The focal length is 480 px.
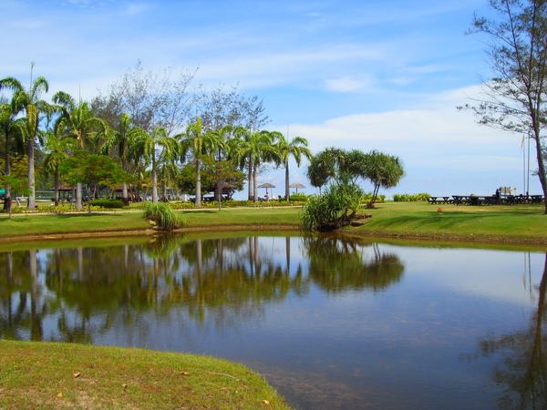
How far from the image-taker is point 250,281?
585 inches

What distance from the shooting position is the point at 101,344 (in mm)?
8680

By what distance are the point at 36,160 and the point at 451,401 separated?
73.4 m

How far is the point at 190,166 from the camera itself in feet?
164

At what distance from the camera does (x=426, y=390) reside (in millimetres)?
6902

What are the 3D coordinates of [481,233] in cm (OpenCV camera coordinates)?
(1035, 143, 2388)

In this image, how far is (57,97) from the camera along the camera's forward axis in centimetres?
3938

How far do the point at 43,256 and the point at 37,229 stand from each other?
25.4ft

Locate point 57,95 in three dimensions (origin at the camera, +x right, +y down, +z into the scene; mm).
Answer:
(-17632, -8984, 39312)

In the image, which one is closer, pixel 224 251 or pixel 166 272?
pixel 166 272

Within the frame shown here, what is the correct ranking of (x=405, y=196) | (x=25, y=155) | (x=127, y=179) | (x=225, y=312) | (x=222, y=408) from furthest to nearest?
(x=405, y=196)
(x=25, y=155)
(x=127, y=179)
(x=225, y=312)
(x=222, y=408)

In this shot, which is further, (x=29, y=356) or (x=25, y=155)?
(x=25, y=155)

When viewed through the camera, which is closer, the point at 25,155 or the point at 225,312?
the point at 225,312

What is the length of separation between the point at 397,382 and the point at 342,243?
57.7ft

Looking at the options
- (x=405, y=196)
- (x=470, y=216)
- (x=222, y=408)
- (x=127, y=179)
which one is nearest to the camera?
(x=222, y=408)

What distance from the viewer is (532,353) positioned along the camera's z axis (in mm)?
8242

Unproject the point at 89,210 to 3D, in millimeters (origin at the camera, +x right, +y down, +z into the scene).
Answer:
(-13518, 436, 35375)

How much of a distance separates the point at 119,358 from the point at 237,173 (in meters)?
38.4

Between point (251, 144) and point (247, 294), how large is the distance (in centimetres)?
3991

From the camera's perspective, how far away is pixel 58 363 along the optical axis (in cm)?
645

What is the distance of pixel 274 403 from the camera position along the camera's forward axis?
6.02 metres

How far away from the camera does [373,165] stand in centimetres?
4206

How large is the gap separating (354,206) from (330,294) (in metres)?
17.2
